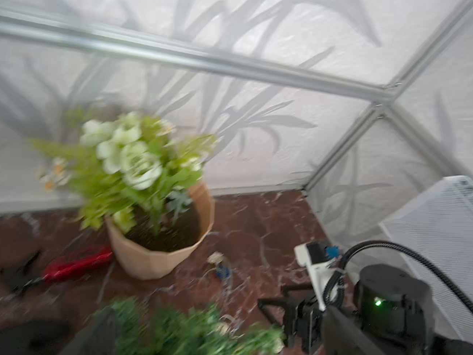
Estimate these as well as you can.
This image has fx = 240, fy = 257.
> Is the potted plant seen at (133, 171) located on the left relative to the gripper in this image?
Yep.
> Estimate how far from the lens the potted plant seen at (133, 171) is. Reply in plain English.
The depth of the potted plant seen at (133, 171) is 12.9 inches.
